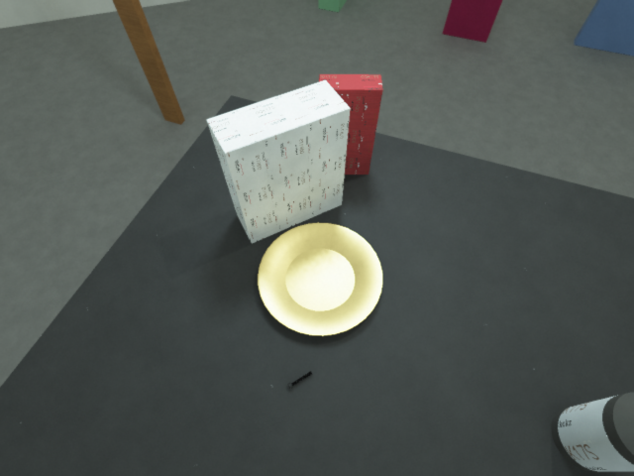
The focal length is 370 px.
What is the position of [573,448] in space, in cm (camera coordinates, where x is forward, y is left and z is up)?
(40.9, -28.5, -23.4)

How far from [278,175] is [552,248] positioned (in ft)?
1.457

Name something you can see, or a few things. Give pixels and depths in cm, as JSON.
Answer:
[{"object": "box", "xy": [283, 158], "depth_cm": 47.1}, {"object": "plate", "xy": [320, 279], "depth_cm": 55.0}]

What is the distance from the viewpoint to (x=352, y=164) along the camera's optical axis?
0.641 m

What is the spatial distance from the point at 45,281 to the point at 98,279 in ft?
4.433

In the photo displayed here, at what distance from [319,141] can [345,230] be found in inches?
6.23

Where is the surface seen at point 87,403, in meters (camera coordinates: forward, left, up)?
(0.464, 0.290, -0.208)

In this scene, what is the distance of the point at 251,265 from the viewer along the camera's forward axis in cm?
56.7

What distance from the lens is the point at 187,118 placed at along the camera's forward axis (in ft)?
7.059

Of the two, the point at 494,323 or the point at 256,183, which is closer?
the point at 256,183

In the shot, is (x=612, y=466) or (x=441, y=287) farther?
(x=441, y=287)

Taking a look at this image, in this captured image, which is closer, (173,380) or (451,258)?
(173,380)

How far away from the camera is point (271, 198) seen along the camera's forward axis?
1.718 ft

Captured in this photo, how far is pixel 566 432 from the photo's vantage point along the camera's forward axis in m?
0.417

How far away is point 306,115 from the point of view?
45.2cm

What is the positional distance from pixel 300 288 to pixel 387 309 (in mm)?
130

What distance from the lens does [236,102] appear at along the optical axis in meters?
0.772

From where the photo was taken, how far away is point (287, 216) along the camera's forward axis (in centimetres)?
57.7
